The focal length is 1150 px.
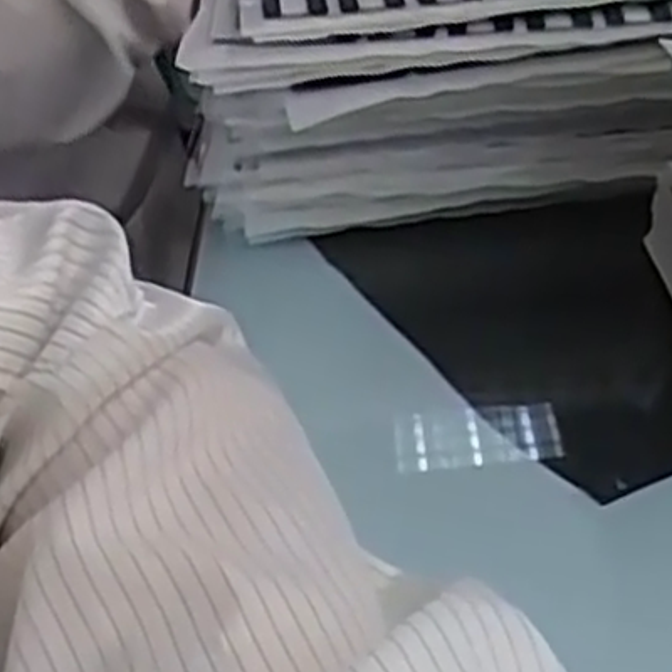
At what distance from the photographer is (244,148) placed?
52.0 cm

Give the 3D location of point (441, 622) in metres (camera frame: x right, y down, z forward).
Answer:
(0.022, 0.061, 0.242)

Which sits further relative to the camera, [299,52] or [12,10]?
[12,10]

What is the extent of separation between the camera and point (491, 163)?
52.5cm

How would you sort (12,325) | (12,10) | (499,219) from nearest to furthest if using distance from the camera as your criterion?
1. (12,325)
2. (499,219)
3. (12,10)

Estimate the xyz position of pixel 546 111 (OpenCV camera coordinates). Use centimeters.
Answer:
(9.2, -9.7, 50.0)

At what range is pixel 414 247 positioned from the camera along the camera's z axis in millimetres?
539

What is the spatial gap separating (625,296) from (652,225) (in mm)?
53

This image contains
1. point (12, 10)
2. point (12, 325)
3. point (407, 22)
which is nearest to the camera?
point (12, 325)

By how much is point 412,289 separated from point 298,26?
0.13 meters

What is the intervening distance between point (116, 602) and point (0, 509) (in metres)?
0.07

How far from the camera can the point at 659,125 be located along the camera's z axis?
507 millimetres

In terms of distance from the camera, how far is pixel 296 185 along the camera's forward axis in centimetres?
52.6

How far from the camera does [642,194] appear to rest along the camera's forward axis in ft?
1.69

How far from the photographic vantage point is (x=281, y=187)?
527mm

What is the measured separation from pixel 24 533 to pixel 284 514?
0.212 ft

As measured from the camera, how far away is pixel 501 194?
0.53 meters

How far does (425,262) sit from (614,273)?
87mm

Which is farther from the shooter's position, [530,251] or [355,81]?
[530,251]

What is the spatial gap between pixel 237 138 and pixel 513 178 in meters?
0.13

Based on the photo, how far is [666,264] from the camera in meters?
0.46

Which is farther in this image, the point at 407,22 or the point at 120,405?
the point at 407,22

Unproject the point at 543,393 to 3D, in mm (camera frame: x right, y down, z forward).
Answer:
(100, 28, 549)
